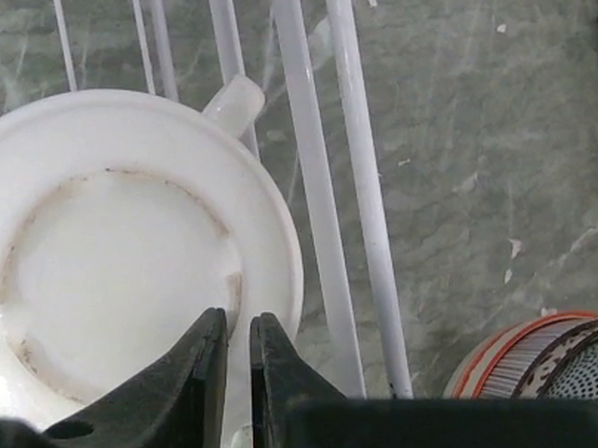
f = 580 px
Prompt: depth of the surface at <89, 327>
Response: 13.8 cm.

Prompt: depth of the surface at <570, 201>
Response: 32.9 cm.

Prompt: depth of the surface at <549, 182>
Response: 32.4 cm.

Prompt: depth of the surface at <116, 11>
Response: 24.1 cm.

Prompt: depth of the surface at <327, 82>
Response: 27.7 cm.

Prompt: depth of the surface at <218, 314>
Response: 14.1 cm.

